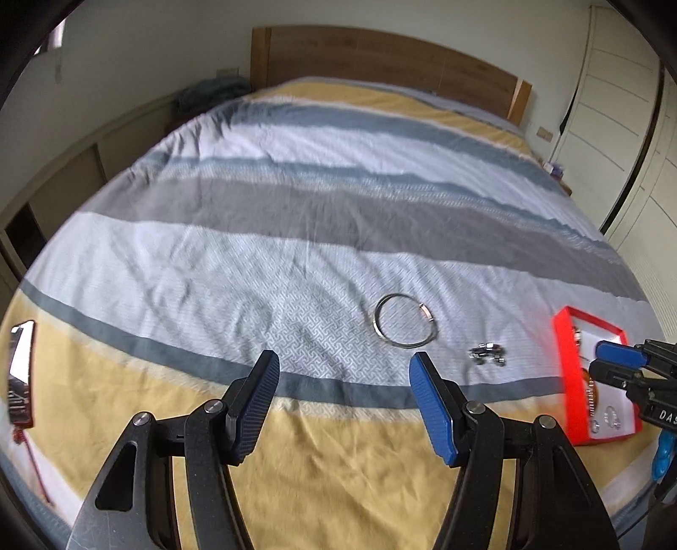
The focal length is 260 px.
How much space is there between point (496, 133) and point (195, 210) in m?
1.451

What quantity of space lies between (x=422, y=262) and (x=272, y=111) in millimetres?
902

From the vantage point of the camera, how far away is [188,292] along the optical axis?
251 millimetres

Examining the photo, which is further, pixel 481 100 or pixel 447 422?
pixel 481 100

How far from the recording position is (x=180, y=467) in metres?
0.143

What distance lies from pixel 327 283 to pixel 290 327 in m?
0.071

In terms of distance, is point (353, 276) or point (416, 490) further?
point (353, 276)

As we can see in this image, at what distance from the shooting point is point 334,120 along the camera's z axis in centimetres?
77.5

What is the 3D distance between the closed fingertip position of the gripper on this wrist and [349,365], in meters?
0.113

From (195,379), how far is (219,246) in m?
0.177

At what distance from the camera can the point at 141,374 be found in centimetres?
18.0

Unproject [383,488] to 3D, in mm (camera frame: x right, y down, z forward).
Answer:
(32, 162, 164)

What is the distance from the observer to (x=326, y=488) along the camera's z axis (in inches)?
6.32

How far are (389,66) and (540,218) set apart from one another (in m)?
1.312

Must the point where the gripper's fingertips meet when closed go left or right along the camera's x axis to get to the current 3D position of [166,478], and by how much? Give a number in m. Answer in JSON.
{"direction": "left", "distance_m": 0.057}

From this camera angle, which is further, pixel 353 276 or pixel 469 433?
pixel 353 276

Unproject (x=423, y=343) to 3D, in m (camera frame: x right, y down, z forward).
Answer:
(0.082, 0.057, 0.257)

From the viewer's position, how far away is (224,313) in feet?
0.808

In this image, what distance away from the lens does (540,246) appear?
0.424 m

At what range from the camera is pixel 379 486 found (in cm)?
16.5

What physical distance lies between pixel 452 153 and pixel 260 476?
89.0cm

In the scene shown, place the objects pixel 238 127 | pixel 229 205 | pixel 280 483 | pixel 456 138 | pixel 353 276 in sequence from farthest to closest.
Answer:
pixel 456 138 → pixel 238 127 → pixel 229 205 → pixel 353 276 → pixel 280 483

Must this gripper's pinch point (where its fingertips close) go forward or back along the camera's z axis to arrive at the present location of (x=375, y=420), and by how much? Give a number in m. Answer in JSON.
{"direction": "forward", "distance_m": 0.074}

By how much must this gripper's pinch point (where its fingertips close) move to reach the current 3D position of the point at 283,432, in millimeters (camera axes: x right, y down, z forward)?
(-49, 83, 54)

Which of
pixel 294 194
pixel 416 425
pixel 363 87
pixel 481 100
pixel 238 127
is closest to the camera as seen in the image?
pixel 416 425

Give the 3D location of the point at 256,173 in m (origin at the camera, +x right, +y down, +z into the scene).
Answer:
(-0.169, -0.222, 0.450)

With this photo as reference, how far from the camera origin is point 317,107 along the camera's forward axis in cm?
89.6
